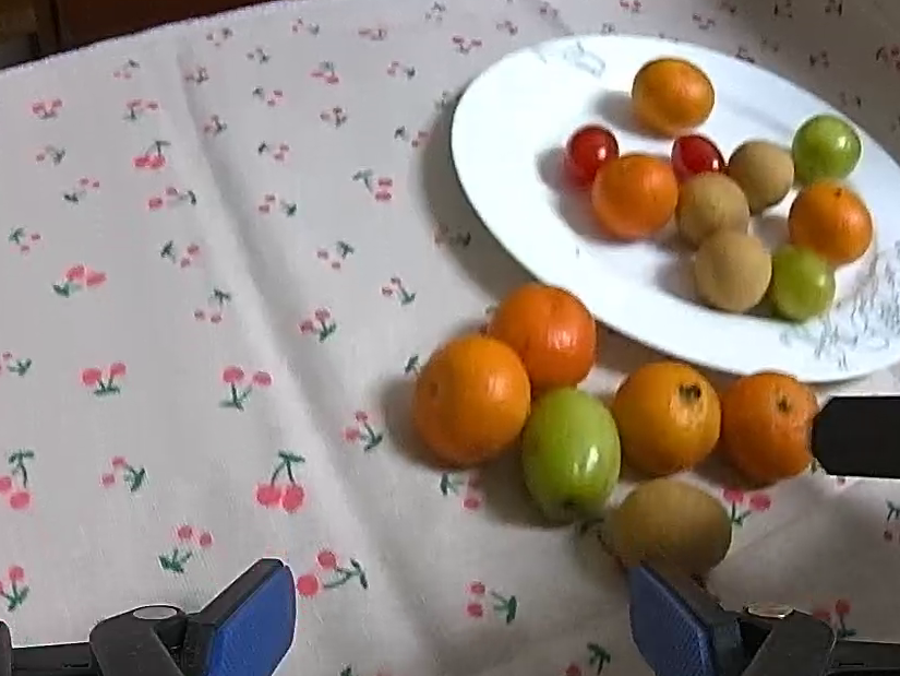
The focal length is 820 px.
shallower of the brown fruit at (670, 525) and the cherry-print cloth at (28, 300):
brown fruit
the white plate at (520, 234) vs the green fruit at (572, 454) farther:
white plate
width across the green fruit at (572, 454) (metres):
0.026
